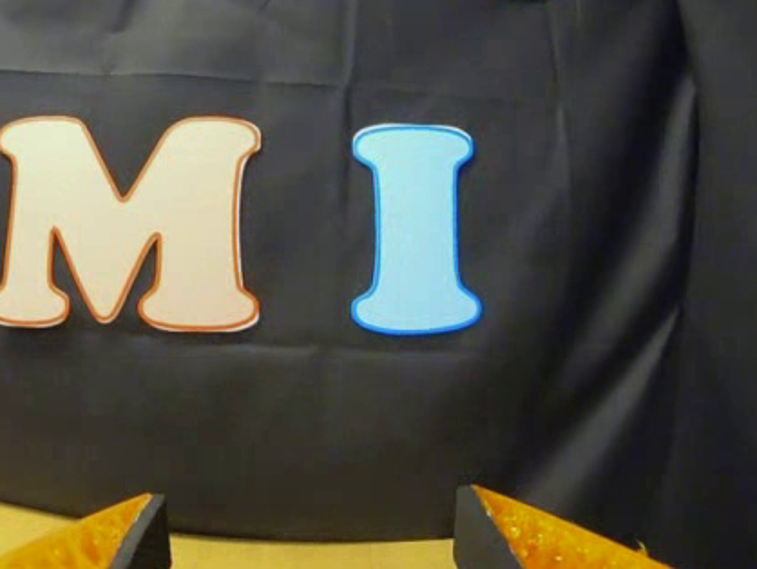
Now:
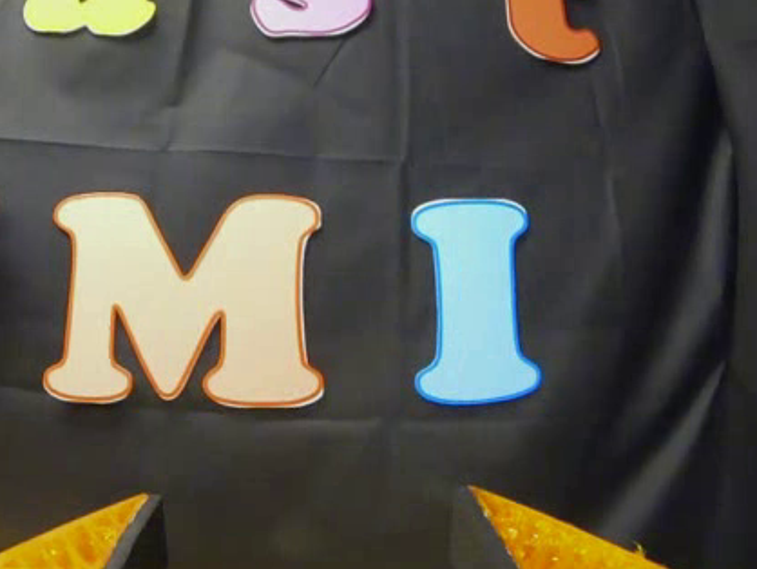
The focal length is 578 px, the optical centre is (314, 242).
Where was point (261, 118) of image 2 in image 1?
[206, 42]
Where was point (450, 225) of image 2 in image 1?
[392, 150]
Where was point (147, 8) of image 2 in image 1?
out of view
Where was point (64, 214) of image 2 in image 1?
[6, 139]
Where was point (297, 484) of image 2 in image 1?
[232, 412]
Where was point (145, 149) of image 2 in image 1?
[89, 74]
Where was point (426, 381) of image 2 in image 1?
[363, 308]
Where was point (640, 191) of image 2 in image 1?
[593, 126]
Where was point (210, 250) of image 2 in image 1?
[149, 172]
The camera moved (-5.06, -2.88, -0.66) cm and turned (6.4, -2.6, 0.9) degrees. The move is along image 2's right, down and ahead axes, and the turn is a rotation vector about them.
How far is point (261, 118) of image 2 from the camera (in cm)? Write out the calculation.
Match in image 1: (206, 42)
Lens distortion: too large to triangulate
Depth: about 83.8 cm
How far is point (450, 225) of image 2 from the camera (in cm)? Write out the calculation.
Match in image 1: (392, 150)
Lens distortion: too large to triangulate
Depth: about 82.2 cm
